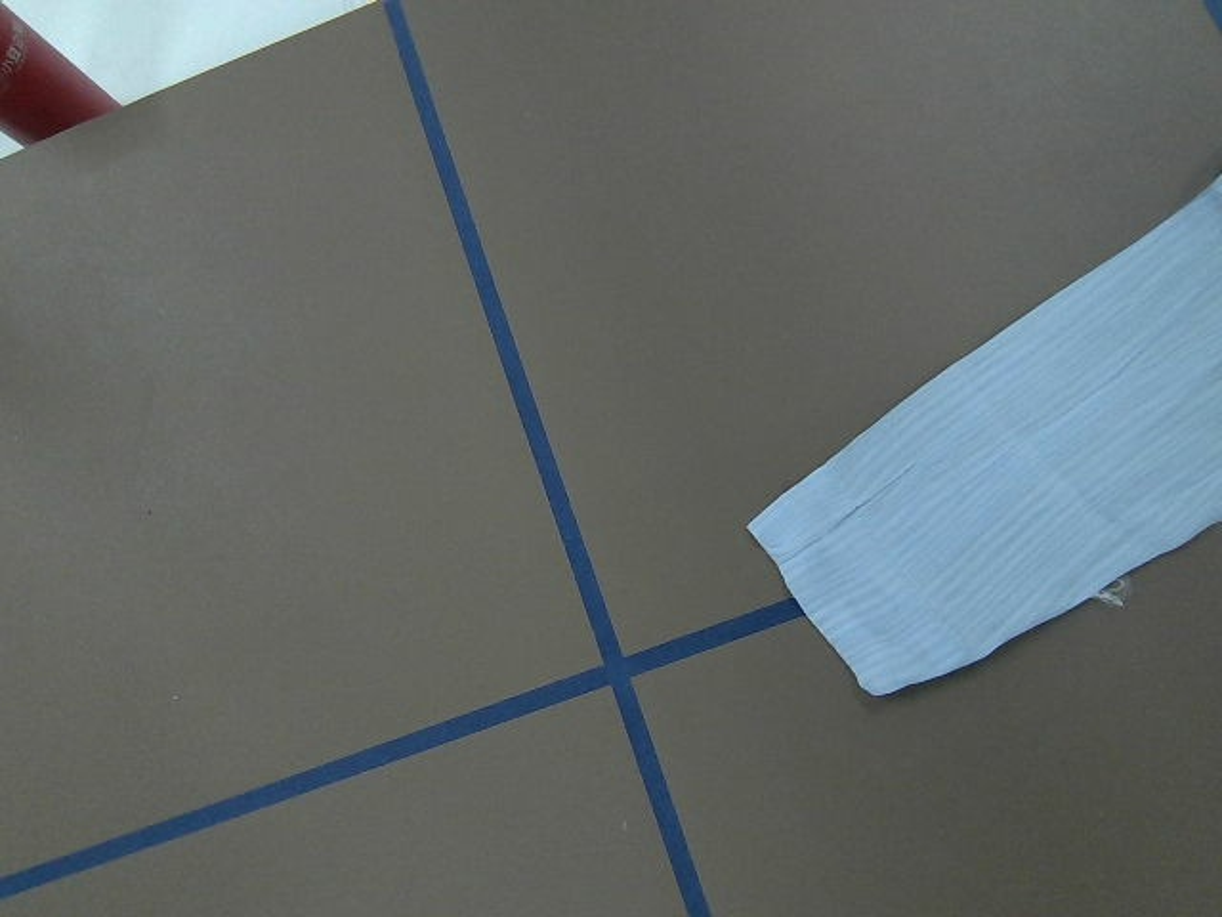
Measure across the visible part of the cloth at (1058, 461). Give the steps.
Real span ≈ 12.3 cm
Opposite edges: (980, 348), (1132, 568)
Span in the image = √((1132 - 980)² + (568 - 348)²) = 267 px
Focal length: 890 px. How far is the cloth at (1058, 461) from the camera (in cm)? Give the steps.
Depth = focal length · real span / span in the image = 890 · 12.3 / 267 = 41.0 cm
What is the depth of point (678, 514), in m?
0.44
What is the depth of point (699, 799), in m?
0.42
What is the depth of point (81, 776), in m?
0.45
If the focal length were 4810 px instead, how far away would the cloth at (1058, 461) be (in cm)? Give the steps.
Depth = focal length · real span / span in the image = 4810 · 12.3 / 267 = 221.6 cm
